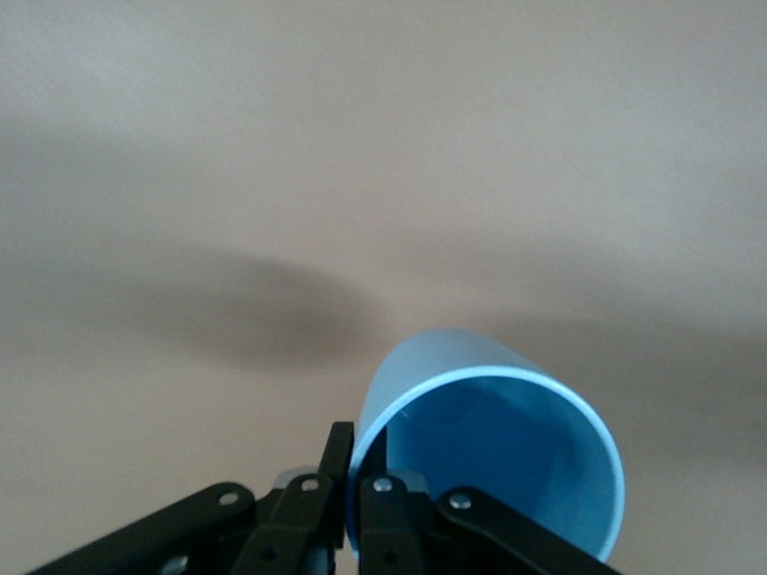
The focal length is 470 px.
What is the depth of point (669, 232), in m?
0.321
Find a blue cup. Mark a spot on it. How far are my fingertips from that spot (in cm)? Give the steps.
Where the fingertips would meet: pixel (358, 468), depth: about 16.4 cm
Blue cup: pixel (472, 416), depth: about 23.1 cm
Forward = object depth - fingertip depth = 23.1 - 16.4 = 6.7 cm
Right of the fingertips: about 5.3 cm
Down from the fingertips: about -0.1 cm
Straight-line distance = sqrt(forward^2 + right^2 + down^2) = sqrt(6.7^2 + 5.3^2 + (-0.1)^2) = 8.5 cm
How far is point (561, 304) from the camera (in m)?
0.330
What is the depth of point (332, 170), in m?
0.296
